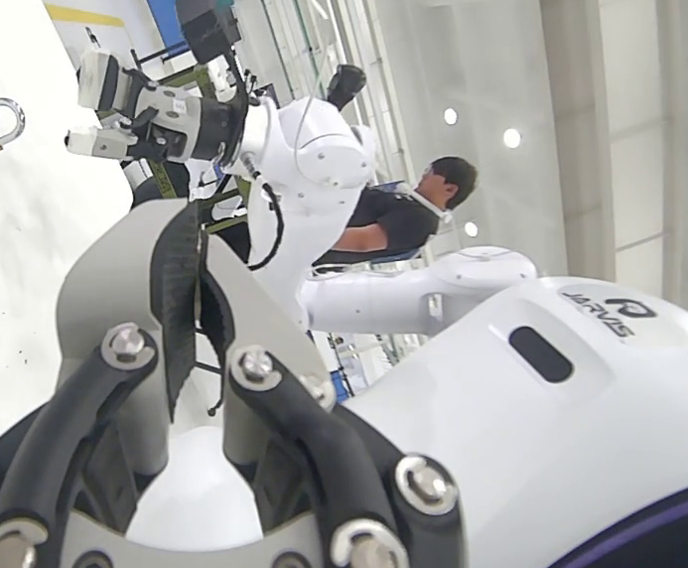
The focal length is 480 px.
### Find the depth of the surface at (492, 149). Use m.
About 5.470 m

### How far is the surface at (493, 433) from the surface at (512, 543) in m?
About 0.075 m

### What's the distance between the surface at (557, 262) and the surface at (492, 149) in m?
About 1.316 m

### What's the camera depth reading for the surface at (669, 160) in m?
About 3.962 m

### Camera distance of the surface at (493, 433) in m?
About 0.415 m

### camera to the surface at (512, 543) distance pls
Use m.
About 0.381 m

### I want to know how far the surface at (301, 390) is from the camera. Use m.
About 0.087 m

